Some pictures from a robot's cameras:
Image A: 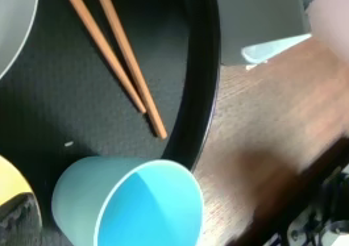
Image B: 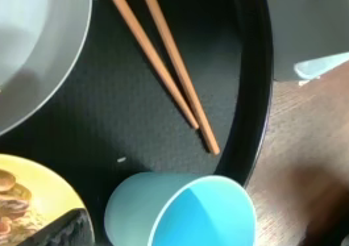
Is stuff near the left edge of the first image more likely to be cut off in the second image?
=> no
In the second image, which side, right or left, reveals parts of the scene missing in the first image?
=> left
